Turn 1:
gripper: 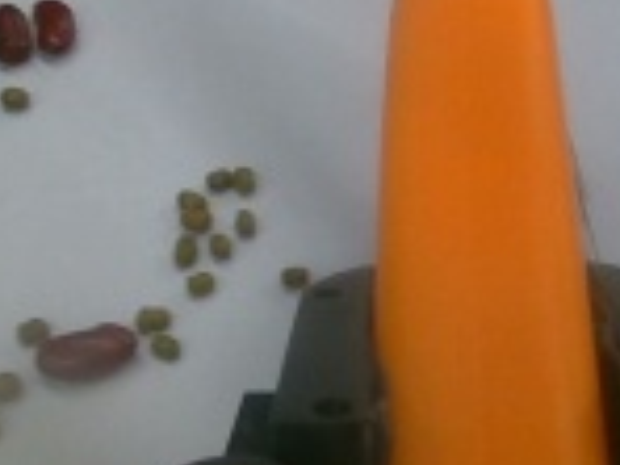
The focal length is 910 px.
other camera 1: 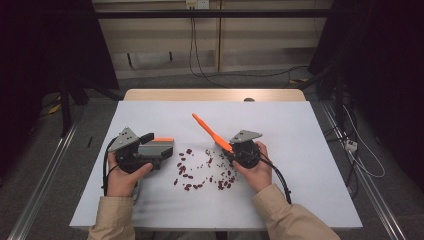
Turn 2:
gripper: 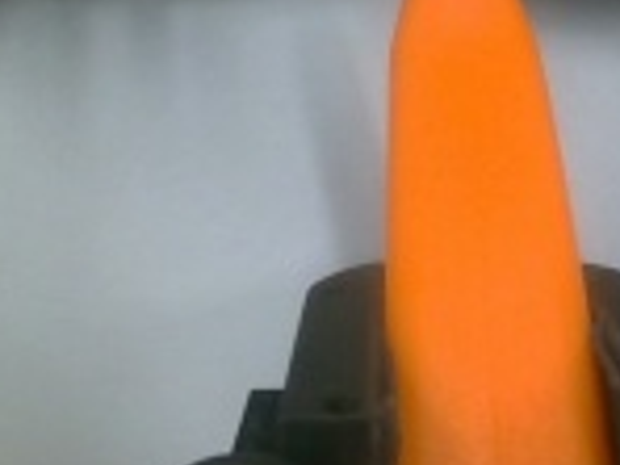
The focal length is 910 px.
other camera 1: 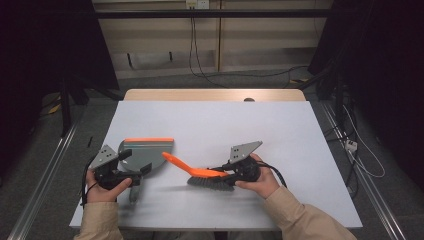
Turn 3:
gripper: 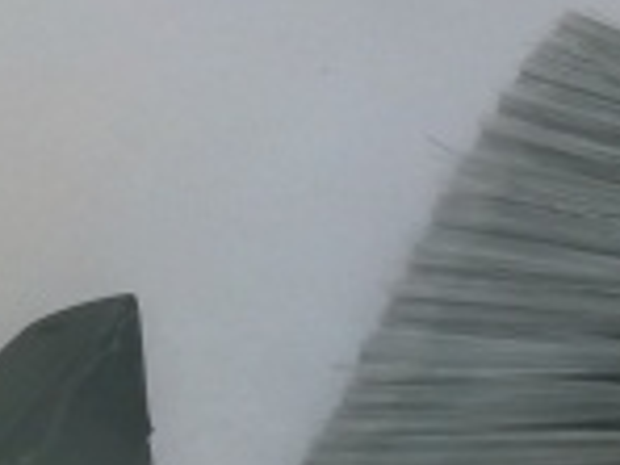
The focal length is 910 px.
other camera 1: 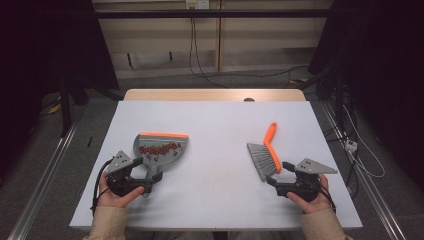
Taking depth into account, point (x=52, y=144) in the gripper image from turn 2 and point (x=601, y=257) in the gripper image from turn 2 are 0.15 m apart.
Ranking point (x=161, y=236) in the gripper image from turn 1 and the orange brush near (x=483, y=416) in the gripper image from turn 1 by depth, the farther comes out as point (x=161, y=236) in the gripper image from turn 1.
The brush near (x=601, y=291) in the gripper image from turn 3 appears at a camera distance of 0.17 m.
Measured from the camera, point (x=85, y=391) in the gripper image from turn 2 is 0.19 m away.
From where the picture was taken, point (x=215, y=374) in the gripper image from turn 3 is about 0.17 m away.
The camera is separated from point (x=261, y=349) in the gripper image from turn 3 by 0.17 m.
